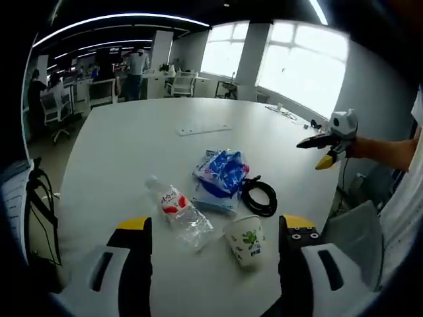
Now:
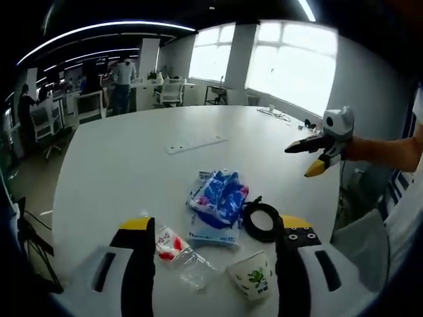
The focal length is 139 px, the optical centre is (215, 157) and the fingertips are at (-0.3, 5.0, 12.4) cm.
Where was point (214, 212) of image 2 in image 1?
[216, 181]
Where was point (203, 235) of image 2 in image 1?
[205, 201]
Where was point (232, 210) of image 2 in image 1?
[233, 182]
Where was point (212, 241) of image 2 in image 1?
[213, 205]
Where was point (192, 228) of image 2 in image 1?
[196, 194]
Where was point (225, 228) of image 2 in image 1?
[225, 198]
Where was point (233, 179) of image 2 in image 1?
[236, 157]
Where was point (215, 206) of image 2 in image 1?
[218, 174]
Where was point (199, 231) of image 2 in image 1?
[202, 197]
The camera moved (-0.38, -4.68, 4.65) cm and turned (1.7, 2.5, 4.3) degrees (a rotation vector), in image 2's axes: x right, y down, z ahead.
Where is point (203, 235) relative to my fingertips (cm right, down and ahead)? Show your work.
Match in image 1: (205, 201)
Lens distortion: too large to triangulate
Depth by eye: about 23.8 cm
Right of the camera: about -2.3 cm
Down from the camera: about 15.1 cm
From the fingertips = (right, down, depth) - fingertips = (-2.3, 15.1, 23.8) - (-0.3, 5.0, 12.4) = (-2.0, 10.1, 11.4) cm
Between the fingers? no
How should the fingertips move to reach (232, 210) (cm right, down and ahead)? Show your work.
Match in image 1: (233, 182)
Lens distortion: too large to triangulate
Depth by eye: about 28.7 cm
Right of the camera: about 3.7 cm
Down from the camera: about 11.6 cm
From the fingertips = (right, down, depth) - fingertips = (3.7, 11.6, 28.7) - (-0.3, 5.0, 12.4) = (4.0, 6.6, 16.3) cm
Between the fingers? no
